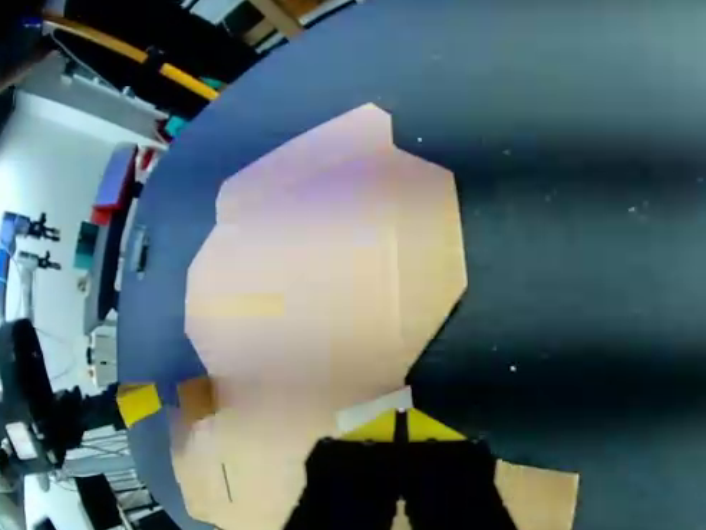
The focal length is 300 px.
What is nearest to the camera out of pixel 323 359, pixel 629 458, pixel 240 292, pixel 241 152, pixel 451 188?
pixel 629 458

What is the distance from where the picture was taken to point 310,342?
0.590 ft

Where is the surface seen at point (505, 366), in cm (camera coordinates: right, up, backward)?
(6.7, -4.5, -11.6)

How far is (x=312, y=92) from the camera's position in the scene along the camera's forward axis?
0.251 m

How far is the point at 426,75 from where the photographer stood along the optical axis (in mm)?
181

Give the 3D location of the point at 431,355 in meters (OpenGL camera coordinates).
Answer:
(0.037, -0.044, -0.137)

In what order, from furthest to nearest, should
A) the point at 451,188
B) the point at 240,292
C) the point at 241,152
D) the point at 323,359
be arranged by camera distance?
the point at 241,152 > the point at 240,292 > the point at 323,359 > the point at 451,188

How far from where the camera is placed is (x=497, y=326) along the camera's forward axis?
122 mm

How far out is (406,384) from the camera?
141 millimetres

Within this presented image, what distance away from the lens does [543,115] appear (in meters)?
0.128

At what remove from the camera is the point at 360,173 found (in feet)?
0.616

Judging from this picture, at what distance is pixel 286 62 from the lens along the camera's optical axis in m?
0.311

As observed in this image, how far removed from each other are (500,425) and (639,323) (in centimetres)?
8.0

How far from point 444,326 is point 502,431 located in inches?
2.30

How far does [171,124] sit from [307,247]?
2.832m

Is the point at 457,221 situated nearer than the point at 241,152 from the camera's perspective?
Yes

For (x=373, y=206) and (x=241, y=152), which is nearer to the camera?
(x=373, y=206)

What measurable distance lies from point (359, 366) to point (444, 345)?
4.9 centimetres

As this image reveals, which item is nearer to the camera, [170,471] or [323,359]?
[323,359]

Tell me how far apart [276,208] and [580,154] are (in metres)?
0.209

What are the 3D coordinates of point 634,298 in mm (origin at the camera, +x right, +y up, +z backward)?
(121, -11, -87)

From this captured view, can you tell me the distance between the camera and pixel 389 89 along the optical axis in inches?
7.71

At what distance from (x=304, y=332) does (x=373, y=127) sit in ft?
0.471
